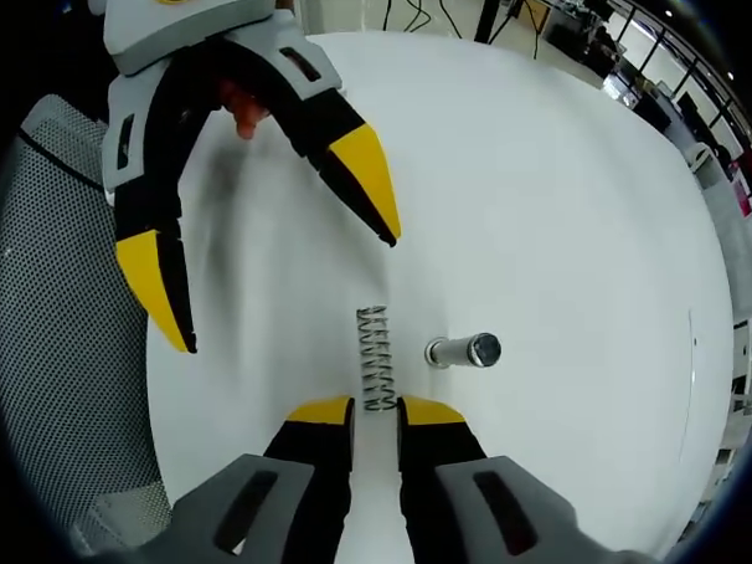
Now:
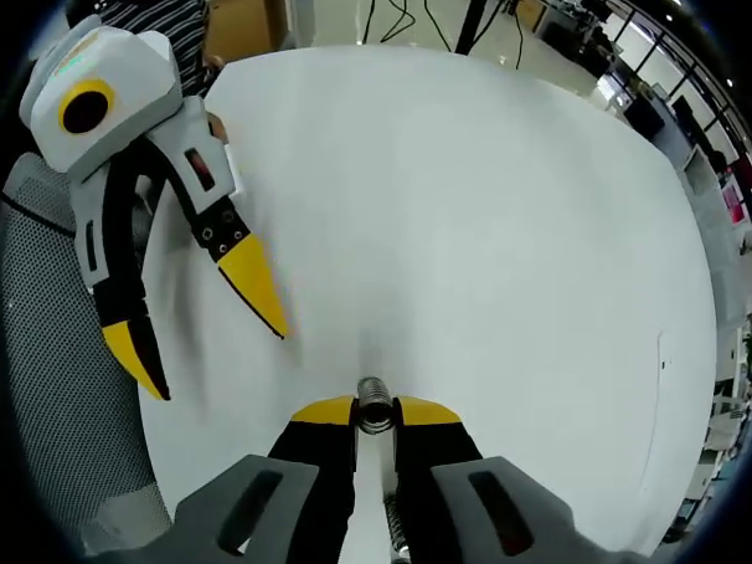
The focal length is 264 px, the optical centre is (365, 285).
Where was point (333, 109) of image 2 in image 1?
[375, 81]
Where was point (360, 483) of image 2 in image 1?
hidden
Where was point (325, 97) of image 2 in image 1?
[365, 71]
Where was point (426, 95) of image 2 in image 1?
[462, 74]
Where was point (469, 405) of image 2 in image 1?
[547, 369]
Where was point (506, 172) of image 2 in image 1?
[547, 144]
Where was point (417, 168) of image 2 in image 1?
[468, 133]
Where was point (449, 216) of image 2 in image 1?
[506, 177]
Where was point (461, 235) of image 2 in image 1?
[519, 195]
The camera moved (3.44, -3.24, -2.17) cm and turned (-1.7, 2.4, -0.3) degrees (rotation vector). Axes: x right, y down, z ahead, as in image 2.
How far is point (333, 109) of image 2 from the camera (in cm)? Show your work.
Match in image 1: (375, 81)
Lens distortion: too large to triangulate
Depth ≈ 21.7 cm
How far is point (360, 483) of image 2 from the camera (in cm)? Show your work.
Match in image 1: hidden, so can't triangulate
Depth ≈ 13.7 cm
